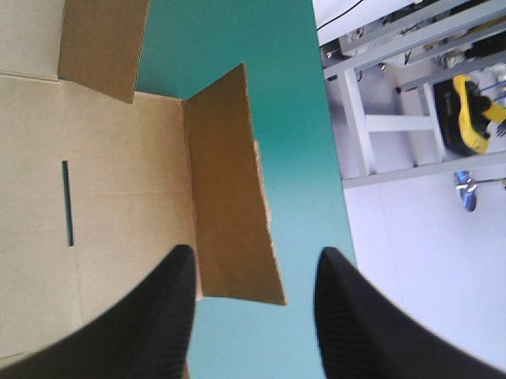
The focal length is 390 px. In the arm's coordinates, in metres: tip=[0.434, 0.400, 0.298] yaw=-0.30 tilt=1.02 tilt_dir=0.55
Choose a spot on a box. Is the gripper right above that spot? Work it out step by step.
Box: at (111, 181)
Spot straight below the gripper: (27, 287)
Offset right in the picture ≈ 0.041 m
Offset up in the picture ≈ 0.077 m
Picture right, in the arm's axes = (cos(yaw), sin(yaw)) = (cos(-0.30), sin(-0.30)) = (0.955, -0.296)
Picture up, in the arm's axes = (-sin(yaw), cos(yaw)) = (0.296, 0.955)
Move = offset right · picture right + offset up · picture up = 0.041 · (0.955, -0.296) + 0.077 · (0.296, 0.955) = (0.062, 0.061) m
Goal = tip + move = (0.434, 0.400) + (0.062, 0.061) = (0.496, 0.461) m
Distance to move = √(0.062² + 0.061²) = 0.087 m
Lined up (within 0.02 m)? 0.087 ≥ 0.02, so no
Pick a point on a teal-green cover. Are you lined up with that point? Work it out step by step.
Teal-green cover: at (198, 39)
Spot straight below the gripper: (27, 287)
Offset right in the picture ≈ 0.103 m
Offset up in the picture ≈ 0.236 m
Picture right, in the arm's axes = (cos(yaw), sin(yaw)) = (cos(-0.30), sin(-0.30)) = (0.955, -0.296)
Picture up, in the arm's axes = (-sin(yaw), cos(yaw)) = (0.296, 0.955)
Move = offset right · picture right + offset up · picture up = 0.103 · (0.955, -0.296) + 0.236 · (0.296, 0.955) = (0.168, 0.195) m
Goal = tip + move = (0.434, 0.400) + (0.168, 0.195) = (0.602, 0.595) m
Distance to move = √(0.168² + 0.195²) = 0.257 m
Lined up (within 0.02 m)? 0.257 ≥ 0.02, so no
